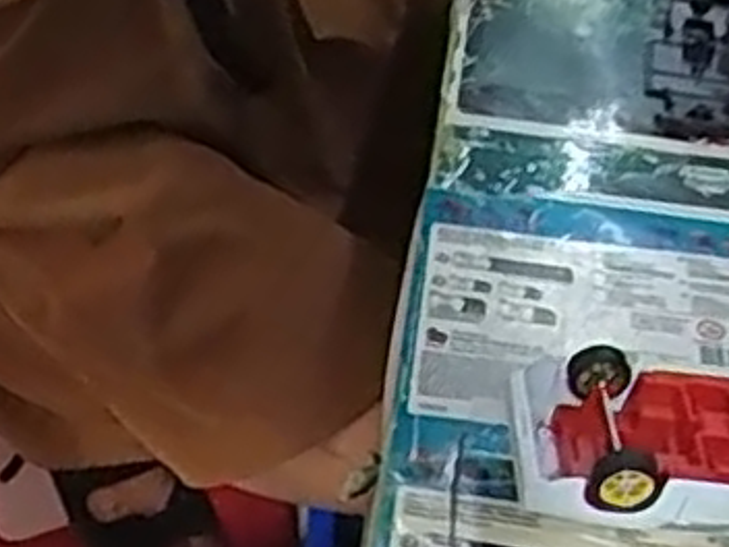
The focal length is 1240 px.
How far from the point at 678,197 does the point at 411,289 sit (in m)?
0.14

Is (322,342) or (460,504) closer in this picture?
(460,504)

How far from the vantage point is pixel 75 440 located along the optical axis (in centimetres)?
83.4

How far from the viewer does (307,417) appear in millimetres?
720

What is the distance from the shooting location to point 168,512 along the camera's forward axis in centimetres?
100.1

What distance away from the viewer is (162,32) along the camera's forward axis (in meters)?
0.77

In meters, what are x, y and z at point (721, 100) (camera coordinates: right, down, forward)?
(0.170, -0.082, 0.593)

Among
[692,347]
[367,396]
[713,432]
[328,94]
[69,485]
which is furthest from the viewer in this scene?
[69,485]

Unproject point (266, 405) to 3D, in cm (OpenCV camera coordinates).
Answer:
(-5.8, 7.7, 72.9)

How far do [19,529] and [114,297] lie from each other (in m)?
0.36

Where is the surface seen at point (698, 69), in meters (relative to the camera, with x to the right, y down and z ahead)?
(0.169, -0.103, 0.629)

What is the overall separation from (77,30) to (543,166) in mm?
325

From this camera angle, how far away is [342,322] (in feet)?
2.28

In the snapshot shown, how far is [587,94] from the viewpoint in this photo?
1.981 ft

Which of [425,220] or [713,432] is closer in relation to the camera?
[713,432]

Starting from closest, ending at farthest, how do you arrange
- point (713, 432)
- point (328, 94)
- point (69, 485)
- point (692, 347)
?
point (713, 432)
point (692, 347)
point (328, 94)
point (69, 485)

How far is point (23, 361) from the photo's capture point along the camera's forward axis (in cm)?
80.0

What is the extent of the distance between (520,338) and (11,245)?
0.38 metres

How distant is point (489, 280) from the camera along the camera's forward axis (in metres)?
0.49

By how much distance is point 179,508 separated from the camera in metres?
1.00

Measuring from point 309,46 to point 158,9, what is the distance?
6.42 inches

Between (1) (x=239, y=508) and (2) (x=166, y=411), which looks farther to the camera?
(1) (x=239, y=508)

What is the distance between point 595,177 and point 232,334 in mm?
262
